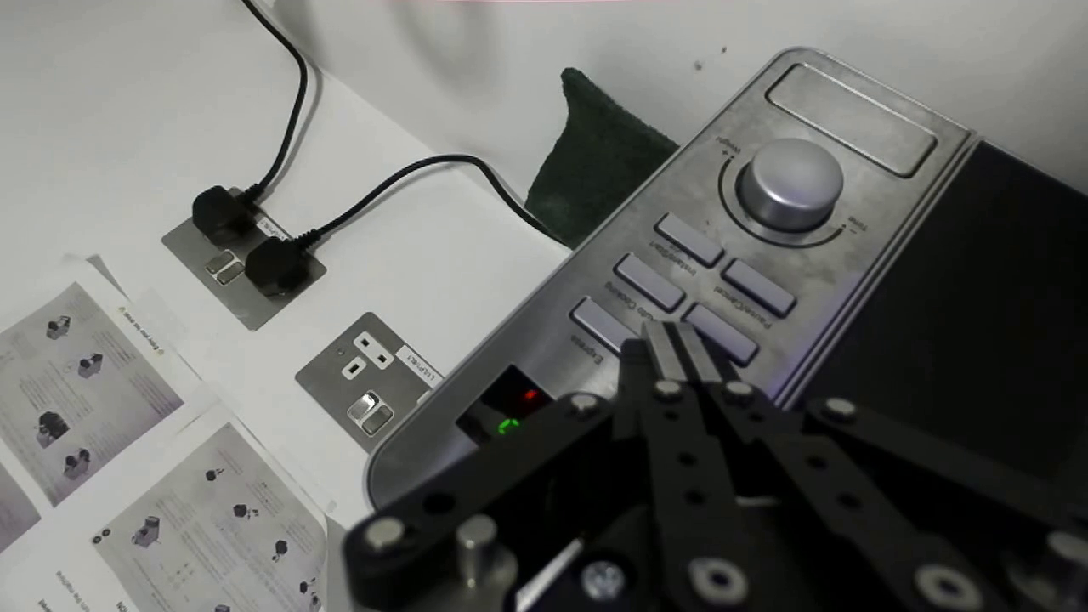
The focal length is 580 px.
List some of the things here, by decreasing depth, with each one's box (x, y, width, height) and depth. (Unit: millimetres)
1. black power plug: [192, 185, 63, 61], 546 mm
2. metal wall socket: [162, 213, 164, 118], 544 mm
3. black power plug: [245, 232, 73, 65], 524 mm
4. metal wall socket: [296, 313, 145, 139], 495 mm
5. dark green cloth: [526, 68, 152, 180], 380 mm

